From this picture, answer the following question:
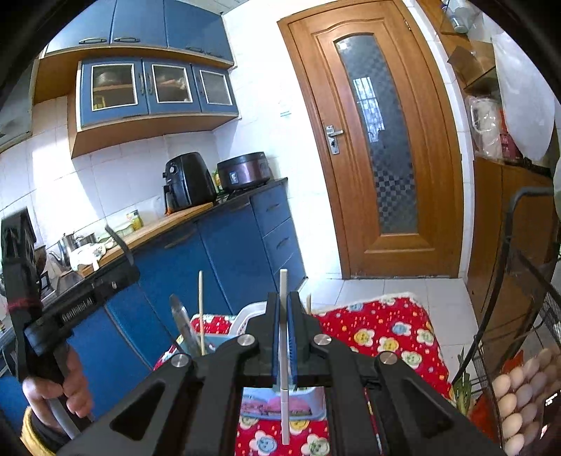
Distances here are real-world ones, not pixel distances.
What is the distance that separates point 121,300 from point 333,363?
0.704m

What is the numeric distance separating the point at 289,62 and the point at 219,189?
98.8 cm

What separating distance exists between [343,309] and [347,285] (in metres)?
1.083

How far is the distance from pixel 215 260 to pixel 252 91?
46.25 inches

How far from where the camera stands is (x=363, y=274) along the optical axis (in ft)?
4.727

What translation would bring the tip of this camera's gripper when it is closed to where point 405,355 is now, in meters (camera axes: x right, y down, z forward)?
(0.207, 0.151, 0.153)

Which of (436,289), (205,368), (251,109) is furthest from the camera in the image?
(251,109)

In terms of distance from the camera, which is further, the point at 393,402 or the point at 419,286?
the point at 419,286

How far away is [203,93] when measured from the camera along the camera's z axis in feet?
3.344

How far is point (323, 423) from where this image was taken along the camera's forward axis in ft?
0.695

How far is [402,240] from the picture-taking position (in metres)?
1.211

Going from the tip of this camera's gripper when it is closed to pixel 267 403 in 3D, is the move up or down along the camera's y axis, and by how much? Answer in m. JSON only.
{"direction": "down", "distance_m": 0.165}

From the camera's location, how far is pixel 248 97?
1.244m

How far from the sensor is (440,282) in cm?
111.7

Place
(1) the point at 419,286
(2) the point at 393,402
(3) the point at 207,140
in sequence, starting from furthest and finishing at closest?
(3) the point at 207,140 → (1) the point at 419,286 → (2) the point at 393,402

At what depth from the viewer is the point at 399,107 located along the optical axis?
889mm

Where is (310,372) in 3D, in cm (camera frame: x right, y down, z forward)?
(1.0, 4.5, 6.6)

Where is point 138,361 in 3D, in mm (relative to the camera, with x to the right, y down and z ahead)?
(-492, 405, 539)

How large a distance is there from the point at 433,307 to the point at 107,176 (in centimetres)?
196.5

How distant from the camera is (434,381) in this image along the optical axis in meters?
0.211

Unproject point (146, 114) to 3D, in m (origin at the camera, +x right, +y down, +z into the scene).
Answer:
(-0.644, -0.615, 0.738)

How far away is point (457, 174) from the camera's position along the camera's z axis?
2.857 feet

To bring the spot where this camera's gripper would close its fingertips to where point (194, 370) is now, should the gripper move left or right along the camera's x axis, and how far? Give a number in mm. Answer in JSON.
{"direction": "left", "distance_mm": 33}

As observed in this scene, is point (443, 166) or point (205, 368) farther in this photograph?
point (443, 166)

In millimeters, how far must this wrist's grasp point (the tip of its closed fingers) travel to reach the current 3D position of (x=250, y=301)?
1002

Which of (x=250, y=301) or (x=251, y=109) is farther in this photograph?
(x=251, y=109)

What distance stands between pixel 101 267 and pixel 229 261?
1.923 ft
